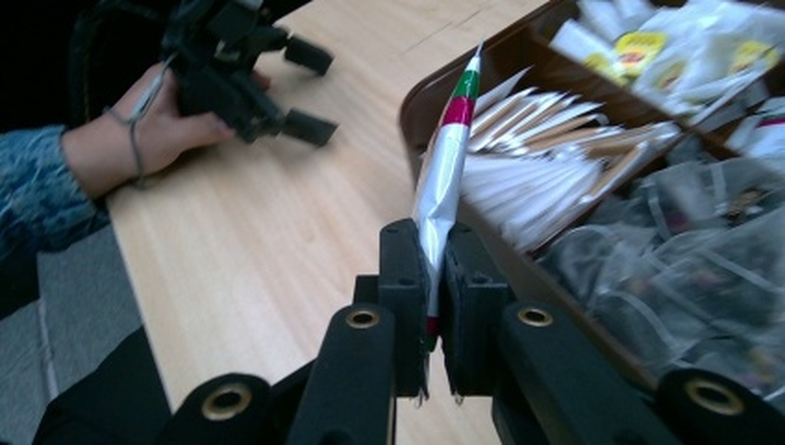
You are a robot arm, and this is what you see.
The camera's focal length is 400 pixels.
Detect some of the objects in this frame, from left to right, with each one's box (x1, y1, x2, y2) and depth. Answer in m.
- brown divided tray: [400, 0, 785, 389]; 0.279 m
- yellow packet: [583, 52, 628, 85]; 0.263 m
- yellow packet: [615, 32, 667, 78]; 0.262 m
- yellow packet: [728, 39, 781, 74]; 0.252 m

